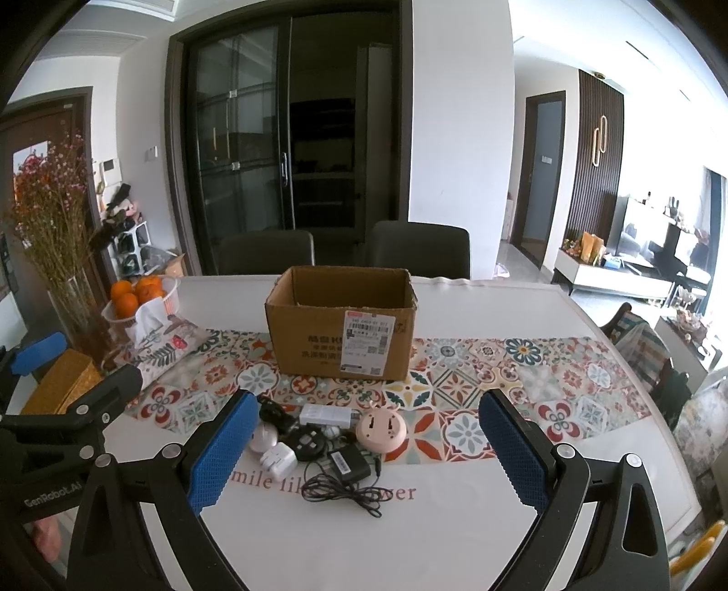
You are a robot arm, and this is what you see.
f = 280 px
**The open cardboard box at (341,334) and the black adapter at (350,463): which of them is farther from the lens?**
open cardboard box

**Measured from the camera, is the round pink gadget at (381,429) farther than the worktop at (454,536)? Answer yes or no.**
yes

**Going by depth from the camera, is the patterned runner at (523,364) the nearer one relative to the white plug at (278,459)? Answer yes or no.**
no

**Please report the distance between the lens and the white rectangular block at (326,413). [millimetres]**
405

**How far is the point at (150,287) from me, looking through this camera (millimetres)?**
568

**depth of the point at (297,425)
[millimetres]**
390

